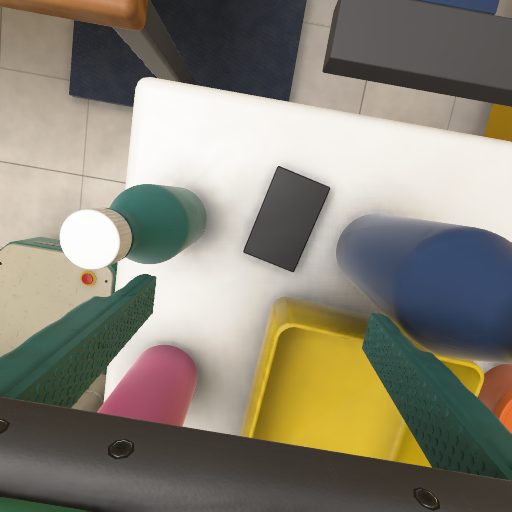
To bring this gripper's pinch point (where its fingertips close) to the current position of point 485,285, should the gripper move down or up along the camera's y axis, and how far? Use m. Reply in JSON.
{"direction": "up", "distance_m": 0.021}

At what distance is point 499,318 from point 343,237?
7.49 inches

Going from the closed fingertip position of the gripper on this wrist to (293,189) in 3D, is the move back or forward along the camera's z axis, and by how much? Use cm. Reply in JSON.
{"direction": "forward", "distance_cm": 11.7}

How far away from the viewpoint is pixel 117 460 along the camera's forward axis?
0.201ft

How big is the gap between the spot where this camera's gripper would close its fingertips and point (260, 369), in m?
0.14

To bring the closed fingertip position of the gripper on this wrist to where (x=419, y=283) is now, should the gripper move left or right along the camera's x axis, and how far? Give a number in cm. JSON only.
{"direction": "right", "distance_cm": 8.2}

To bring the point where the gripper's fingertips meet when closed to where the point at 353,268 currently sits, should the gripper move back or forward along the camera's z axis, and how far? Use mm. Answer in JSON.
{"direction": "forward", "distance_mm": 72}

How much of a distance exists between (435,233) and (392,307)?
0.158 feet

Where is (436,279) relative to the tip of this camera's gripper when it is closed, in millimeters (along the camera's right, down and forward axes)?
(87, -23, -36)

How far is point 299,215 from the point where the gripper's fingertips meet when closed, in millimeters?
147

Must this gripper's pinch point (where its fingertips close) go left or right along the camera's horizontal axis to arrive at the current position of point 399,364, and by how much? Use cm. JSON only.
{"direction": "right", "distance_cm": 6.4}

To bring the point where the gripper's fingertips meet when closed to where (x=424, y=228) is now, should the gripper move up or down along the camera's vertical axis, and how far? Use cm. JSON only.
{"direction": "up", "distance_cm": 5.1}

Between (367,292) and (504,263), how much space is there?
4.08 inches

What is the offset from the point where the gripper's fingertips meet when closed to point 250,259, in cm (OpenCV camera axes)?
(-0.9, -3.1, 14.3)

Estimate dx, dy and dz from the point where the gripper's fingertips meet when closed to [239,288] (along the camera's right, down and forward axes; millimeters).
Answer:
(-20, 0, 149)

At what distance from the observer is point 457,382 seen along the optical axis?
13.5 centimetres

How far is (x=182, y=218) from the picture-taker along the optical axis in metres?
0.24

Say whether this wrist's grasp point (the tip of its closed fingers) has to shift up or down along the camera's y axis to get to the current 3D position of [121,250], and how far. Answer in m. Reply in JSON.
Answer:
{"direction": "up", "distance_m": 0.037}

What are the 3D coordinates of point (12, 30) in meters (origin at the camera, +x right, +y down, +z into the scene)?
(-0.789, -0.731, 1.101)

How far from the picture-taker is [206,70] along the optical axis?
3.569 feet
